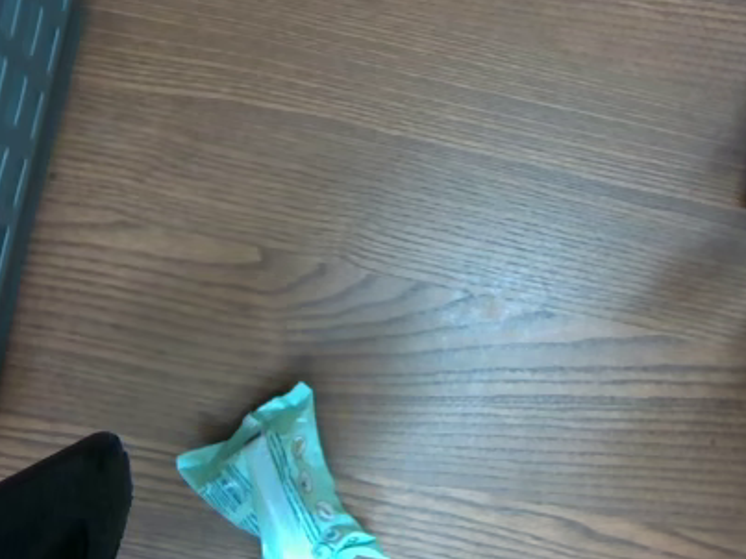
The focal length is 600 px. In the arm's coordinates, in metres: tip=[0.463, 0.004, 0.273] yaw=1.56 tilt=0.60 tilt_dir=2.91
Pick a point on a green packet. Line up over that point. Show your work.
Green packet: at (260, 476)
Spot straight below the gripper: (368, 369)
Error right in the picture ≈ -0.056 m
Error up in the picture ≈ -0.053 m
Picture right, in the arm's axes = (cos(yaw), sin(yaw)) = (cos(1.56), sin(1.56)) = (0.011, 1.000)
Picture up, in the arm's axes = (-sin(yaw), cos(yaw)) = (-1.000, 0.011)
Move = error right * picture right + error up * picture up = -0.056 * (0.011, 1.000) + (-0.053) * (-1.000, 0.011) = (0.052, -0.057) m
Target = tip + move = (0.463, 0.004) + (0.052, -0.057) = (0.515, -0.053) m
Length of the move = sqrt(0.052^2 + (-0.057)^2) = 0.077 m
Lined up already (within 0.02 m)? 0.077 >= 0.02, so no
